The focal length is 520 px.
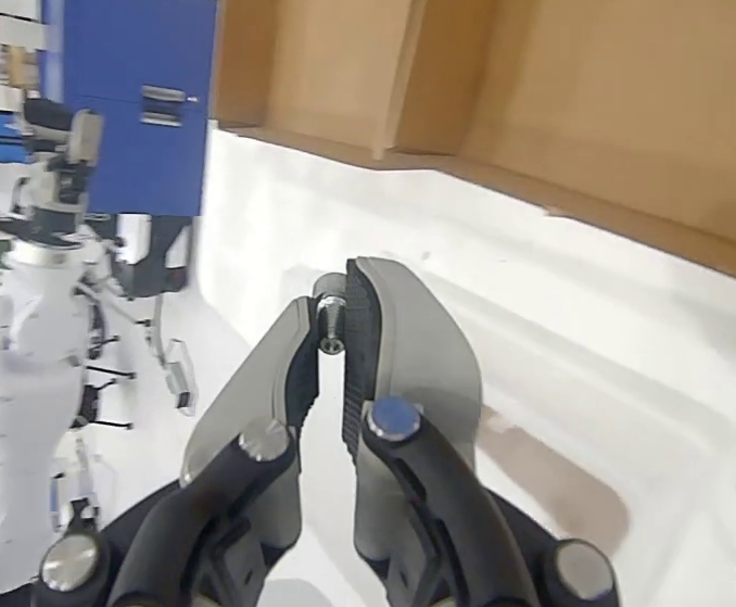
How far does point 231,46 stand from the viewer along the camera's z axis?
56.9 cm

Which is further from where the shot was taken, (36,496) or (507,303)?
(36,496)

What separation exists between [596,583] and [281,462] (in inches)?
1.85

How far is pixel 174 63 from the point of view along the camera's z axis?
55.01 inches

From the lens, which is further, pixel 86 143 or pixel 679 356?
pixel 86 143

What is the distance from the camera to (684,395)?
0.964 ft

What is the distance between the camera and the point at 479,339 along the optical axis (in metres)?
0.395

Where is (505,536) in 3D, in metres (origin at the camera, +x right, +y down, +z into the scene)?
(0.019, 0.032, 0.073)

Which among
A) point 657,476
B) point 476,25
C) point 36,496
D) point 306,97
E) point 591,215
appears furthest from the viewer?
point 36,496

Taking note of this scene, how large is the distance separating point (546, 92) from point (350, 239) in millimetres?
221

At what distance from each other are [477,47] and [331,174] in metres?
0.198

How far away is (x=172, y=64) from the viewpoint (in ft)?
4.568

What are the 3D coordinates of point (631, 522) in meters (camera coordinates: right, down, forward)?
(0.156, 0.128, 0.319)

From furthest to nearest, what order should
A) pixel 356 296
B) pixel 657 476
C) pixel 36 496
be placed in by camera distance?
pixel 36 496, pixel 657 476, pixel 356 296

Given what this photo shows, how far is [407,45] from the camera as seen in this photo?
335 mm

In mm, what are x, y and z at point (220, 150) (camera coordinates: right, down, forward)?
(-196, -217, 705)

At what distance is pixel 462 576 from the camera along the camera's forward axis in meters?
0.069

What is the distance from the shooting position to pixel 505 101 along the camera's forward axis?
0.355 m

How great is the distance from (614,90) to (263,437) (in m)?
0.304

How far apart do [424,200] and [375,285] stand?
32.2cm

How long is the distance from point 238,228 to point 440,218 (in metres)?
0.342

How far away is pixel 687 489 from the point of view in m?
0.295

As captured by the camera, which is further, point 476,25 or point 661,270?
point 476,25
